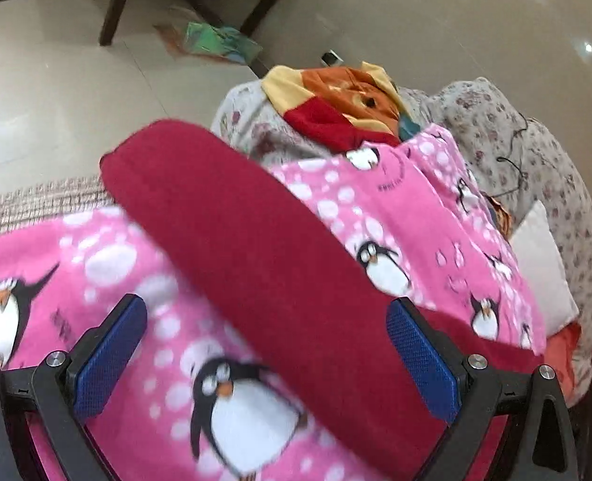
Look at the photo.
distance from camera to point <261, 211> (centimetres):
14.8
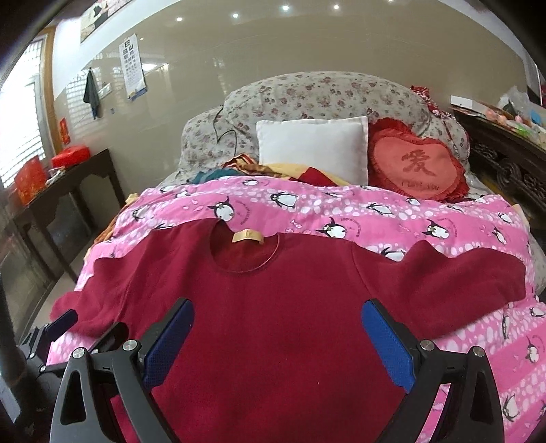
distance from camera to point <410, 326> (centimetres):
16.2
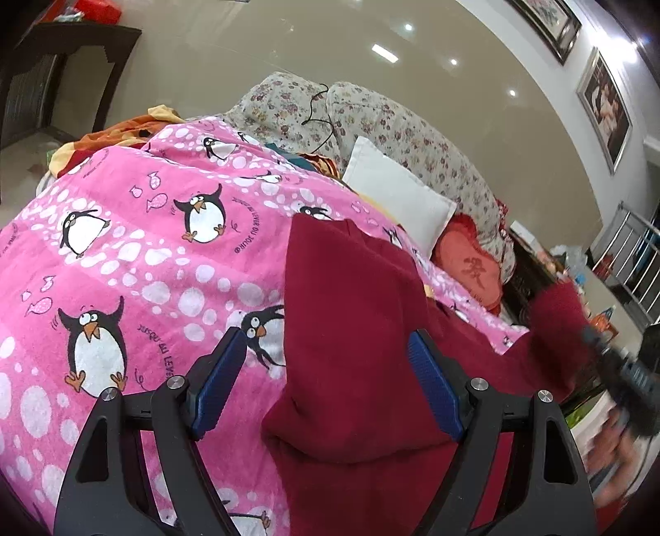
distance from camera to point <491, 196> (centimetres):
89.1
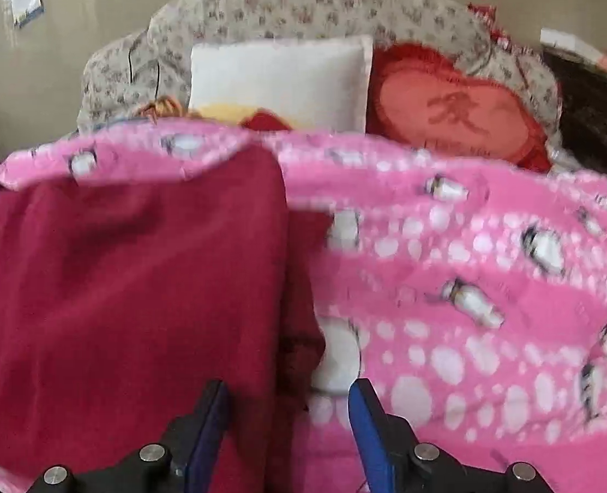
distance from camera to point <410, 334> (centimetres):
15.3
